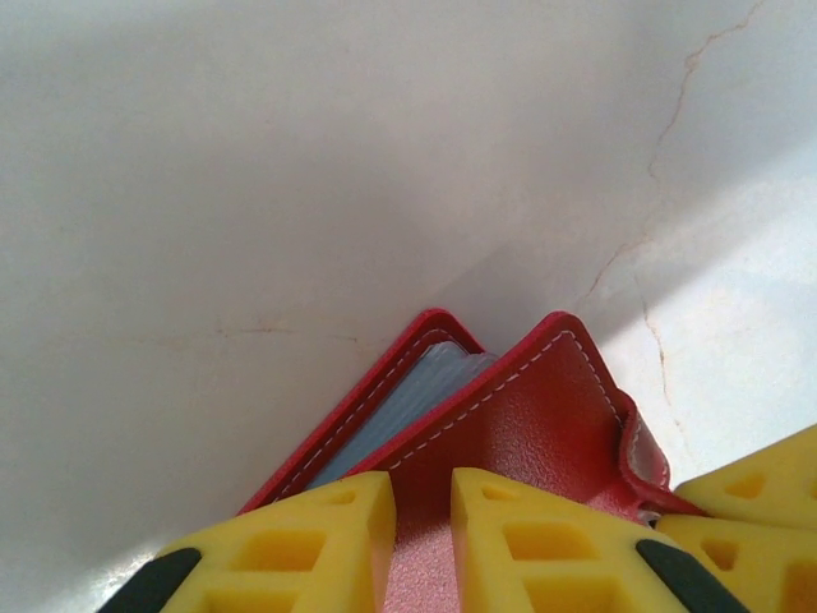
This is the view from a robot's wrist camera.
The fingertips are 1.6 centimeters off the table.
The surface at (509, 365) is 1.8 centimeters above the table.
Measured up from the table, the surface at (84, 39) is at 0.0 centimeters.
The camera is 9.3 centimeters above the table.
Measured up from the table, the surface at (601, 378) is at 2.0 centimeters.
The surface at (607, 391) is 2.0 centimeters above the table.
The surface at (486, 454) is 1.7 centimeters above the table.
